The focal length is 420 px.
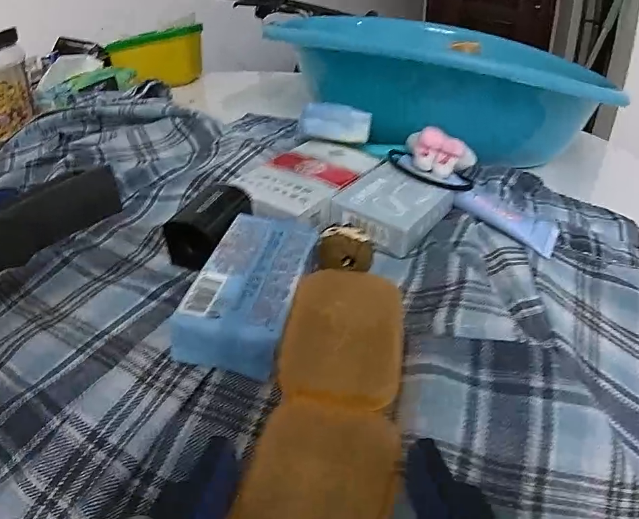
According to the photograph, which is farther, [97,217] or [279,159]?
[279,159]

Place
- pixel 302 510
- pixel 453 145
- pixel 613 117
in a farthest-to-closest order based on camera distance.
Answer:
pixel 613 117
pixel 453 145
pixel 302 510

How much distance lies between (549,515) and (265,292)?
13.1 cm

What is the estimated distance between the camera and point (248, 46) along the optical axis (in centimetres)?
129.0

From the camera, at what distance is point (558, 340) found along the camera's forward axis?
0.165m

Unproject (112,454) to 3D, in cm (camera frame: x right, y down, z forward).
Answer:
(-7.3, 6.5, 12.0)

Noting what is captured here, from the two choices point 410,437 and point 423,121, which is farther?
point 423,121

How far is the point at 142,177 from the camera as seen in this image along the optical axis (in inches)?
11.22

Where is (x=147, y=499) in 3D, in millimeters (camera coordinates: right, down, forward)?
(-57, 75, 110)

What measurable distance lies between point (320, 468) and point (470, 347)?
0.265ft

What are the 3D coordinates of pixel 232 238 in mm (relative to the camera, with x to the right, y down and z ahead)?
(-39, -10, 184)

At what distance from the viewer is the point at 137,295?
0.621ft

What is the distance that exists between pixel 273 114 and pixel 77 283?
0.277m

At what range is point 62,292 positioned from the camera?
192 mm

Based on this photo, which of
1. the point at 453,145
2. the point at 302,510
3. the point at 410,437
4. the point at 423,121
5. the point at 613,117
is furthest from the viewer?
the point at 613,117

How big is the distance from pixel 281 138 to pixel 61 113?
21.4cm

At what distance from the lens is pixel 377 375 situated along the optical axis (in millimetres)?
131

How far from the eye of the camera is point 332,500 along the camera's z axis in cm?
9.7

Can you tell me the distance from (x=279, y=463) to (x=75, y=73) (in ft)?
1.861

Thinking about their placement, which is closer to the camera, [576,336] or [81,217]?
[81,217]

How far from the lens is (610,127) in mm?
1233

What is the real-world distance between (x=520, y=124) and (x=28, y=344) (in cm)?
33.4

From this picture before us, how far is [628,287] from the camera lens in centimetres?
18.5
